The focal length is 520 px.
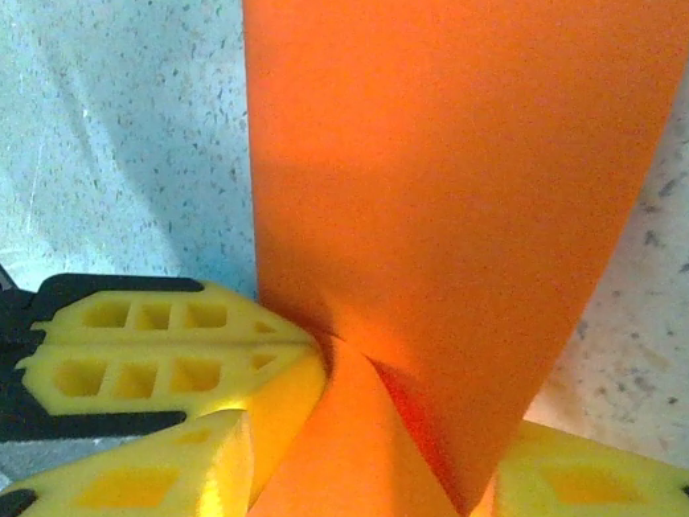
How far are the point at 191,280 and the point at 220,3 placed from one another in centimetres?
8.0

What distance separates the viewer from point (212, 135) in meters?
0.159

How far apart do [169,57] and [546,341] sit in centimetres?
14.9

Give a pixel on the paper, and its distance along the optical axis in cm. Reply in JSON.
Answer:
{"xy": [475, 120], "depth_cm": 9.3}

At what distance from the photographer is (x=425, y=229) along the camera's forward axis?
105 mm

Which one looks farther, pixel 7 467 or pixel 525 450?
pixel 7 467

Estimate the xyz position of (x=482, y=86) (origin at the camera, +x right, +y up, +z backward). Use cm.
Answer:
(2.4, 3.0, -9.1)

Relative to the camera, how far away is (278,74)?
13.0 cm

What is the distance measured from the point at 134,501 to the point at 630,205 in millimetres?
84

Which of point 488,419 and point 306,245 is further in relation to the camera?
point 306,245

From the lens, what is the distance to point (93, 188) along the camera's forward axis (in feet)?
0.780

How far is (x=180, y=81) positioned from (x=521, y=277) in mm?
131

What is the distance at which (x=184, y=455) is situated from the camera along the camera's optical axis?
0.242ft

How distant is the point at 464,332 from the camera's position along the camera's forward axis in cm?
10.1

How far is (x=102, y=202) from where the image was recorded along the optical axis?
232 mm

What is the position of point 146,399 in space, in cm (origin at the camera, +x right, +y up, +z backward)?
(-4.0, -2.9, -10.5)

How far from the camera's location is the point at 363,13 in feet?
0.352

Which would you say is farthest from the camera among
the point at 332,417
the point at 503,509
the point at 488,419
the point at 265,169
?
the point at 265,169
